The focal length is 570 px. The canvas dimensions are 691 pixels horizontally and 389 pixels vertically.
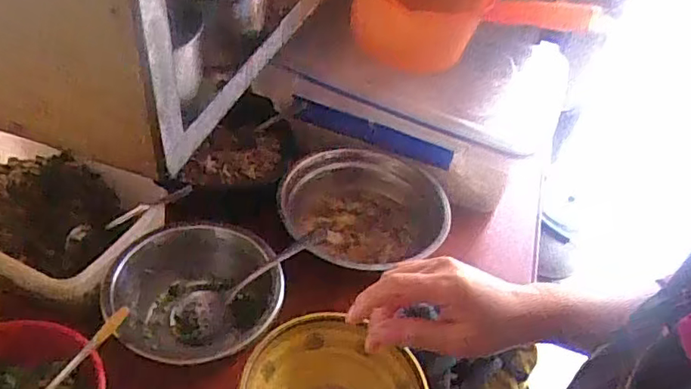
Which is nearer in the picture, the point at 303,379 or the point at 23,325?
the point at 23,325

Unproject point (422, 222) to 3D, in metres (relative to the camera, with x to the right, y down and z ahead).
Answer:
(0.104, 0.038, 0.775)

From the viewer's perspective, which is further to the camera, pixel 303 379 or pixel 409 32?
pixel 409 32

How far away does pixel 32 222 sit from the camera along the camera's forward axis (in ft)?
2.189

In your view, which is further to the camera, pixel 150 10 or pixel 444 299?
pixel 444 299

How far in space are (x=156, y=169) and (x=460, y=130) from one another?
1.349 ft

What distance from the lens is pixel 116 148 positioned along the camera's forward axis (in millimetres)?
461

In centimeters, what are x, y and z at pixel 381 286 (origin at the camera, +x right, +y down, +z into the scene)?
(2.6, 6.5, 40.5)

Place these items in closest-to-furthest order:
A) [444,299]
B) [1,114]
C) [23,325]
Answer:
[444,299] < [1,114] < [23,325]

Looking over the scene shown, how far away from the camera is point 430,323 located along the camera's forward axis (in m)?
0.408

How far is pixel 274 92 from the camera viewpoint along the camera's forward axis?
0.807 metres

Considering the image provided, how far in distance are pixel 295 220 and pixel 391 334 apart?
356mm

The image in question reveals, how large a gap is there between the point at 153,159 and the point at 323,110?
35.0 cm

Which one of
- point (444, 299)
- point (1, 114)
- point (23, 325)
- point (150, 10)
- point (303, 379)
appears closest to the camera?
point (150, 10)

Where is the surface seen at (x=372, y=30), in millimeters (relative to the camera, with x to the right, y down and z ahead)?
(37, -227, 793)

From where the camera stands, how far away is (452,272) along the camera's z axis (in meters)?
0.411

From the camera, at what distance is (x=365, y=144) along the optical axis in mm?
788

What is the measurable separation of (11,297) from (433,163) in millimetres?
529

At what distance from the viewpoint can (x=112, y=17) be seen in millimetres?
361

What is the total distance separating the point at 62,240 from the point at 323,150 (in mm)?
345

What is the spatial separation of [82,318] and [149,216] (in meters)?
0.136

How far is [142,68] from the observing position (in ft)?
1.261

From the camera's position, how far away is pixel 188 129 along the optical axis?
46.8 centimetres
